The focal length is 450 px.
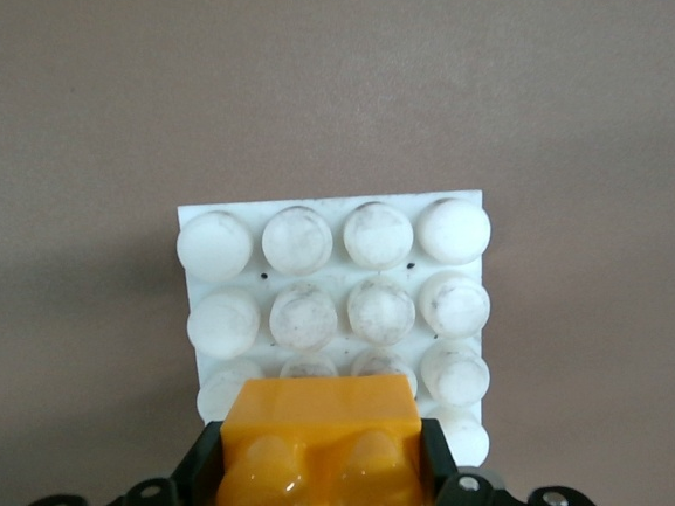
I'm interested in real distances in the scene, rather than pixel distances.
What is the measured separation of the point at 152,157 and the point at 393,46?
108 millimetres

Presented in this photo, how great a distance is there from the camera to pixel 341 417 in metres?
0.14

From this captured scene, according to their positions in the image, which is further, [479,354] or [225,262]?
[479,354]

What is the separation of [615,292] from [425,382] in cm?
10.2

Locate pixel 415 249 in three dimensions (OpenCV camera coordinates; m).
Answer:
(0.034, -0.001, 0.195)

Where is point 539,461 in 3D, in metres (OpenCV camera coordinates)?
(0.102, 0.105, 0.221)

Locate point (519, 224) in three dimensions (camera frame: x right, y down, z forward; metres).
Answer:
(0.082, -0.013, 0.202)

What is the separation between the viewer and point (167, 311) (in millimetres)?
198

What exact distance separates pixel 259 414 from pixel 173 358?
0.07m

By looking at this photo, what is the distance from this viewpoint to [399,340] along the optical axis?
0.18 m

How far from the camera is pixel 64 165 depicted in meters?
0.19

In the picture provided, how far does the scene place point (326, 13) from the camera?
184 mm

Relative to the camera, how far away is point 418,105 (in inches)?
7.53

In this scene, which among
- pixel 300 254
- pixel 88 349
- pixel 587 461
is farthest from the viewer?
pixel 587 461

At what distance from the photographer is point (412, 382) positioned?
7.42 inches

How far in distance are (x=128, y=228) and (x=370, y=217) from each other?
101 millimetres

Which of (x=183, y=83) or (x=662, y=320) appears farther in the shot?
(x=662, y=320)

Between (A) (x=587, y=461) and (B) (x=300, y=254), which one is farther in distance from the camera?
(A) (x=587, y=461)

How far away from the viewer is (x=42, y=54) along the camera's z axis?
18.0 centimetres

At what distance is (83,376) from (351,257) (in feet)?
0.42

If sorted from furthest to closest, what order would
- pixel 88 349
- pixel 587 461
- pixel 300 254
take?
pixel 587 461, pixel 88 349, pixel 300 254

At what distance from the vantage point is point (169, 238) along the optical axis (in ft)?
0.64

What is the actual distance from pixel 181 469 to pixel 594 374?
7.56 inches
